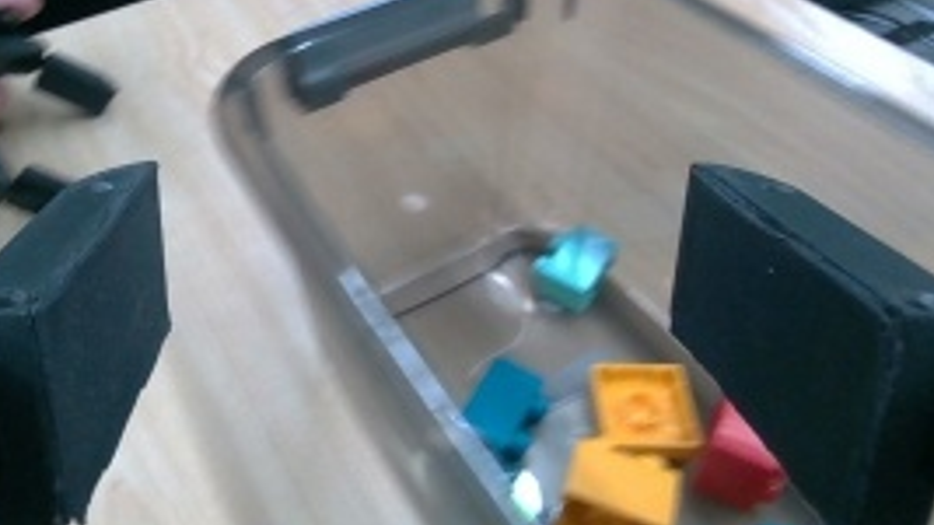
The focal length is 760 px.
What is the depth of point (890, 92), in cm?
41.0
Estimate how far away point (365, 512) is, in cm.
26.4
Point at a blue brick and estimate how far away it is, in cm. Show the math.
Pixel: (508, 404)
Endpoints: (472, 396), (532, 426)
Size in the image = sqrt((532 - 472)^2 + (426 - 396)^2) = 67 px
Physical size: about 2.3 cm
Distance = focal length * physical size / size in the image = 760 * 2.3 / 67 = 26.1 cm
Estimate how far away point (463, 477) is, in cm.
14.5
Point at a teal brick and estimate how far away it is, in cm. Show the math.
Pixel: (575, 267)
Endpoints: (553, 302), (589, 230)
Size in the image = sqrt((589 - 553)^2 + (302 - 230)^2) = 80 px
Physical size: about 3.5 cm
Distance = focal length * physical size / size in the image = 760 * 3.5 / 80 = 33.2 cm
